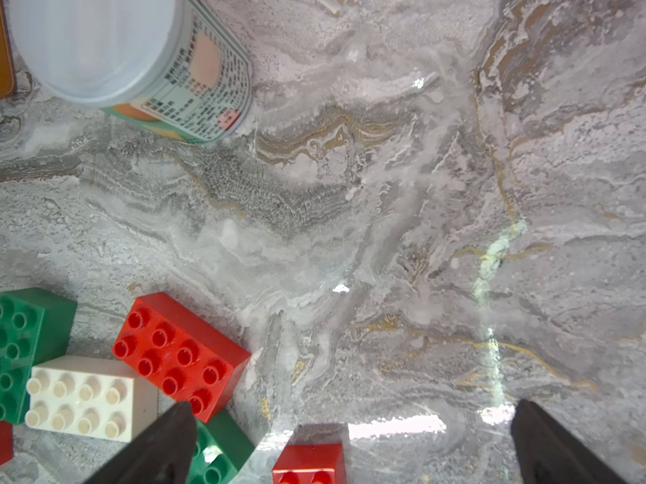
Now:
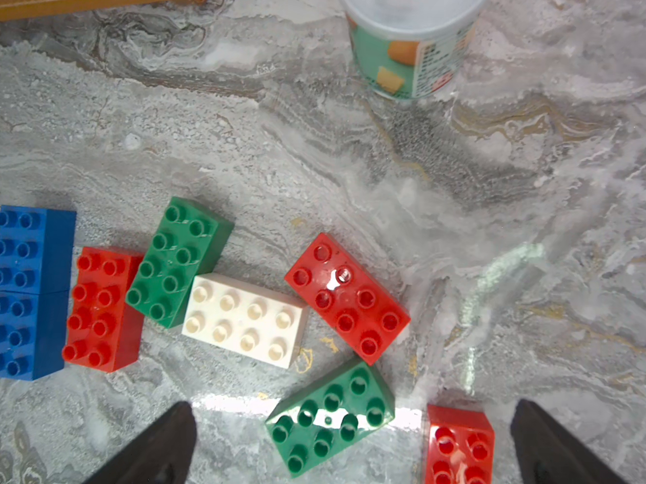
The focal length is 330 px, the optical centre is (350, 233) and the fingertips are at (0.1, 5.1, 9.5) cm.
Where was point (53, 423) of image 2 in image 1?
out of view
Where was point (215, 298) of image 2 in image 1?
[51, 386]
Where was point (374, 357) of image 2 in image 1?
[203, 414]
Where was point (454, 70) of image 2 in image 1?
[233, 106]
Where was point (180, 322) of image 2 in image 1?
[24, 416]
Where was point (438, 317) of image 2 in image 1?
[280, 354]
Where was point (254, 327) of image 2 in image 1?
[93, 406]
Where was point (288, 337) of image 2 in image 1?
[125, 411]
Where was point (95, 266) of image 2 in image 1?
out of view
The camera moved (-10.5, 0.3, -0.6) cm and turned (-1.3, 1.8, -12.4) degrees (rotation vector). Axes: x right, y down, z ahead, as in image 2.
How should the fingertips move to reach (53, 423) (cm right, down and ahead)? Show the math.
Same point in image 1: out of view, so can't triangulate
Depth: about 21.2 cm
Right of the camera: about -19.2 cm
Down from the camera: about 11.4 cm
From the fingertips = (right, down, depth) - fingertips = (-19.2, 11.4, 21.2) - (0.1, 5.1, 9.5) = (-19.3, 6.3, 11.7) cm
Is that point where the fingertips would close? no
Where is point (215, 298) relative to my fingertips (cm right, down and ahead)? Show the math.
Same point in image 1: (51, 386)
Lens distortion: small
Without the rotation = (51, 386) rotated by (1.3, -1.8, 12.4) degrees = (8, 312)
Parallax in x = 8 - 215 = -207 px
Pixels from centre = 8 - 350 = -342 px
Depth = (focal length * move right - pixels from centre * move ahead) / parallax = (330 * (-10.5) - (-342) * (-0.6)) / (-207) = (-3465 - 205.2) / (-207) = -3670.2 / (-207) = 17.7 cm
Right of the camera: about -7.3 cm
Down from the camera: about 3.2 cm
From the fingertips = (right, down, depth) - fingertips = (-7.3, 3.2, 17.7) - (0.1, 5.1, 9.5) = (-7.4, -1.9, 8.2) cm
Is that point where the fingertips would close? no
